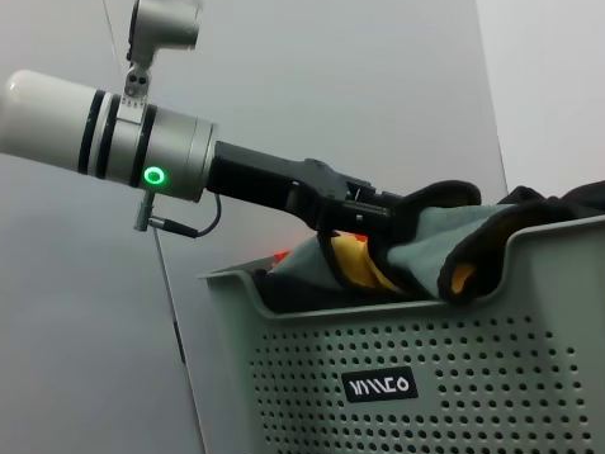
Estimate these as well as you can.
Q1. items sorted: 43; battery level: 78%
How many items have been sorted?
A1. 43 items have been sorted.

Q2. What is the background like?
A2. Plain pale grey and white panels

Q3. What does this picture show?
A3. A robot arm's gripper is at some dark-edged cloth items in a perforated plastic basket.

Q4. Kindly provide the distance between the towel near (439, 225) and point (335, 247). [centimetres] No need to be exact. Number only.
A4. 10

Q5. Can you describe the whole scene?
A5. A white and silver robot arm with a black gripper reaches in from the left, with a green light ring glowing on it. The gripper is at a pile of grey cloth with black edging, with some yellow and red showing, in a grey-green basket with small round holes. Plain pale panels fill the background.

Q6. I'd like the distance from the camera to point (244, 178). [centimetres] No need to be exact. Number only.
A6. 52

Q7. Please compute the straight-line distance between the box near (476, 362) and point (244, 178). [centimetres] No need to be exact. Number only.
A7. 19

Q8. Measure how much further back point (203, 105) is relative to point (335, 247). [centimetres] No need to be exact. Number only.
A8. 19

